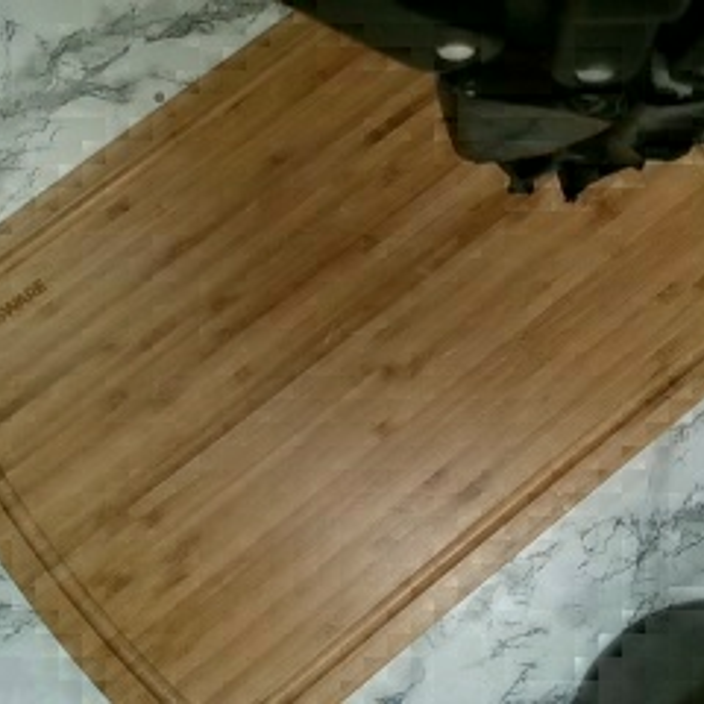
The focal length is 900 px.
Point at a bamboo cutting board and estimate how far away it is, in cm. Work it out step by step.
Position in the image: (341, 382)
Endpoints: (179, 95), (516, 553)
Apparent span = sqrt((516 - 179)**2 + (553 - 95)**2) = 569 px
Physical span ~ 29.6 cm
Depth = focal length * physical span / apparent span = 900 * 29.6 / 569 = 46.8 cm
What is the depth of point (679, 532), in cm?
45.5
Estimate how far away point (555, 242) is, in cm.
46.7
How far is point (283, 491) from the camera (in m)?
0.446
